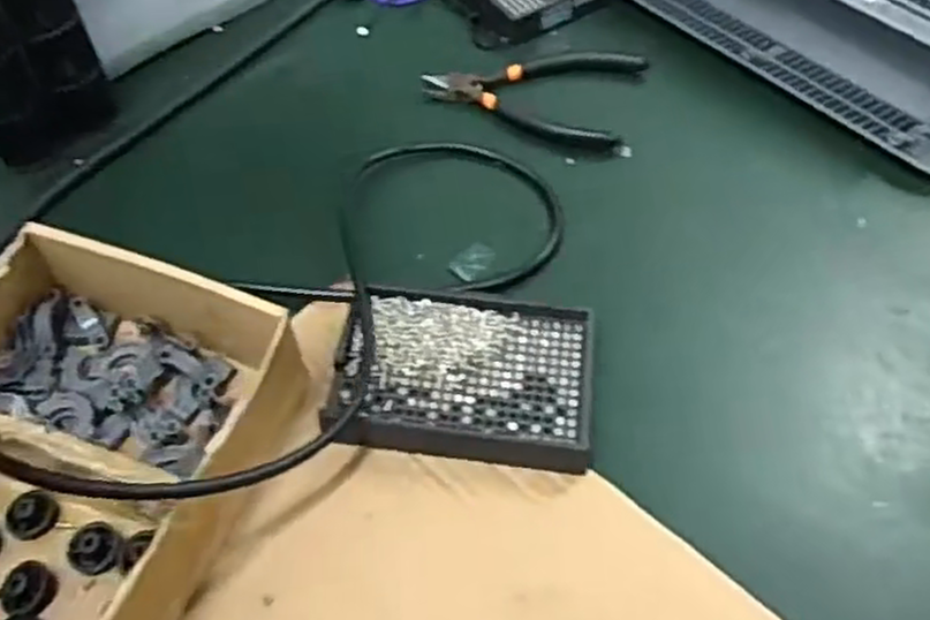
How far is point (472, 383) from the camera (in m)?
0.460
